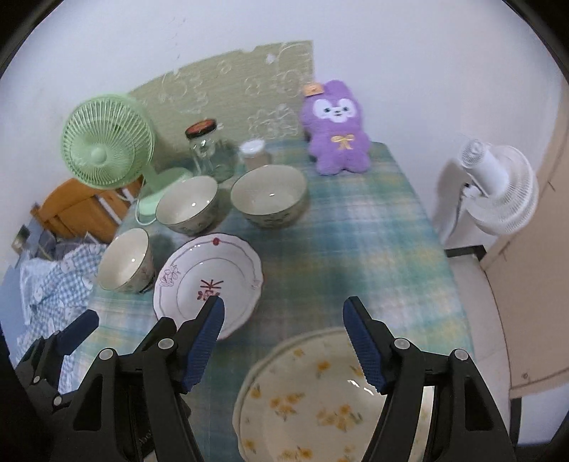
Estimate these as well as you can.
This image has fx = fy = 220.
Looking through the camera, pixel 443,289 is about 259 millimeters away.
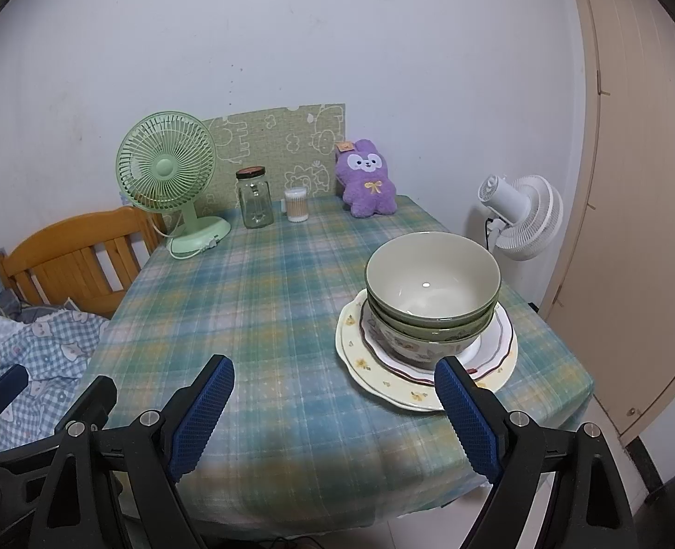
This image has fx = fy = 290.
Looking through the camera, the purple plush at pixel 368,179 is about 673 millimeters away.
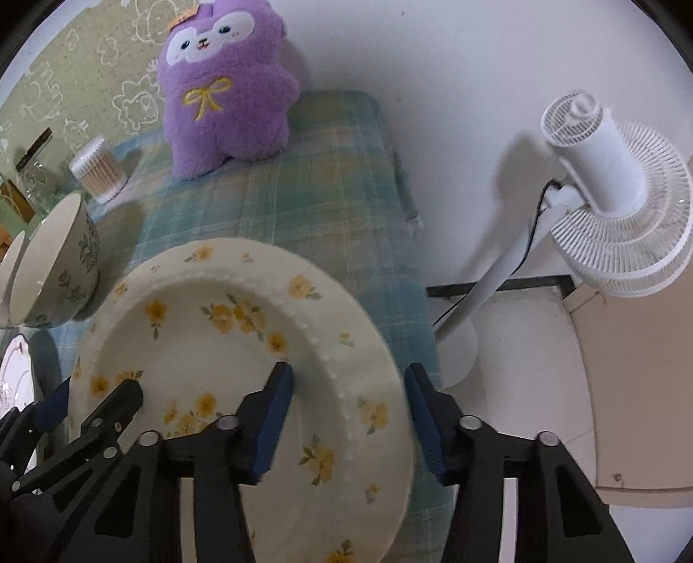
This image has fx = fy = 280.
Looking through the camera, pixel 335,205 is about 191 millimeters away.
